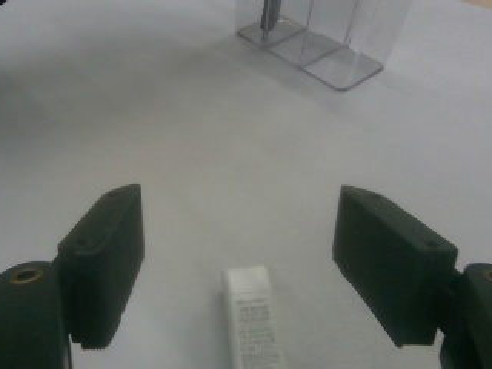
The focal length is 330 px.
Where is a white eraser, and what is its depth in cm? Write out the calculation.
Position in the image: (254, 315)
Edges: (228, 321), (272, 316)
Apparent span = sqrt((272 - 228)**2 + (321 - 316)**2) = 44 px
True span ~ 1.7 cm
Distance from the camera = focal length * true span / apparent span = 330 * 1.7 / 44 = 12.8 cm
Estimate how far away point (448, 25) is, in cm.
31.2
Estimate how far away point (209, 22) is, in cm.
32.7
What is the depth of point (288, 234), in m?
0.177
